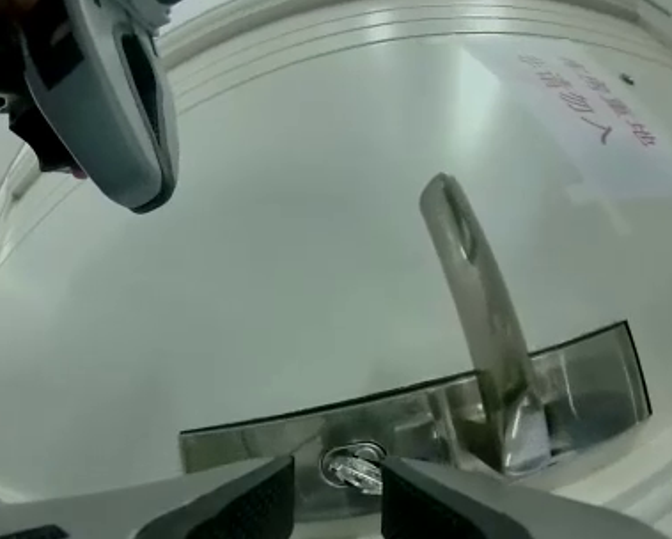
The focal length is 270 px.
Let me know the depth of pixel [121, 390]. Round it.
18 cm
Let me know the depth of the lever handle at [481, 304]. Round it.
10 cm
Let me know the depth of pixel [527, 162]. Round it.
21 cm
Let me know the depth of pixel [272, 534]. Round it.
7 cm
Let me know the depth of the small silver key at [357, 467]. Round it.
12 cm
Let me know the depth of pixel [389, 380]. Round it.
15 cm
